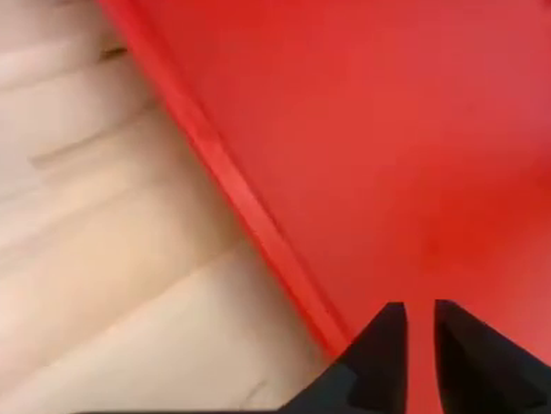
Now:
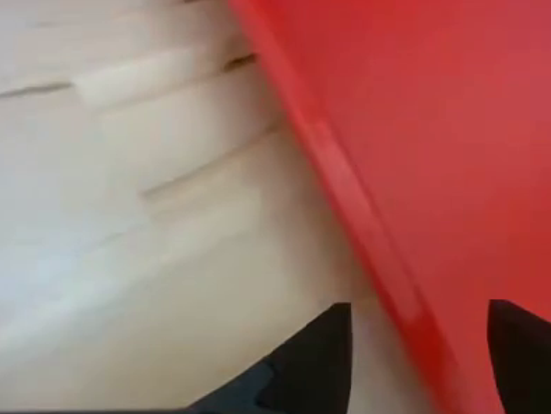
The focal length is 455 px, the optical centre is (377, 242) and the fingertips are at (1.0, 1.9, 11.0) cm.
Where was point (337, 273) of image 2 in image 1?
[214, 224]
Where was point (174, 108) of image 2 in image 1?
[55, 92]
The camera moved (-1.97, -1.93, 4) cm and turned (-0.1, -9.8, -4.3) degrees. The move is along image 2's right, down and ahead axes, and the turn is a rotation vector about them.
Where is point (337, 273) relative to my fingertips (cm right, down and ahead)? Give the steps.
Match in image 1: (214, 224)
Lens distortion: small
With the camera's turn undone = (214, 224) rotated by (0.1, 9.8, 4.3) degrees = (299, 215)
Parallax in y = 215 - 273 = -58 px
Pixels from centre = 215 - 242 = -27 px
Depth = (focal length * move down - pixels from centre * move ahead) / parallax = (455 * (-1.93) - (-27) * 4) / (-58) = (-878.15 - (-108)) / (-58) = -770.15 / (-58) = 13.3 cm
Right of the camera = (x - centre x) * depth / focal length = (337 - 377) * 13.3 / 455 = -1.2 cm
Down from the camera = (y - centre y) * depth / focal length = (273 - 242) * 13.3 / 455 = 0.9 cm
From the fingertips = (right, down, depth) - fingertips = (-1.2, 0.9, 13.3) - (1.0, 1.9, 11.0) = (-2.2, -1.0, 2.3) cm
Between the fingers? no
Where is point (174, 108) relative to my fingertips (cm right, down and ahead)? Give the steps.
Match in image 1: (55, 92)
Lens distortion: small
With the camera's turn undone = (55, 92) rotated by (0.1, 9.8, 4.3) degrees = (170, 86)
Parallax in y = 86 - 108 = -22 px
Pixels from centre = 86 - 242 = -156 px
Depth = (focal length * move down - pixels from centre * move ahead) / parallax = (455 * (-1.93) - (-156) * 4) / (-22) = (-878.15 - (-624)) / (-22) = -254.15 / (-22) = 11.6 cm
Right of the camera = (x - centre x) * depth / focal length = (174 - 377) * 11.6 / 455 = -5.2 cm
Down from the camera = (y - centre y) * depth / focal length = (108 - 242) * 11.6 / 455 = -3.4 cm
From the fingertips = (right, down, depth) - fingertips = (-5.2, -3.4, 11.6) - (1.0, 1.9, 11.0) = (-6.2, -5.3, 0.6) cm
Between the fingers? no
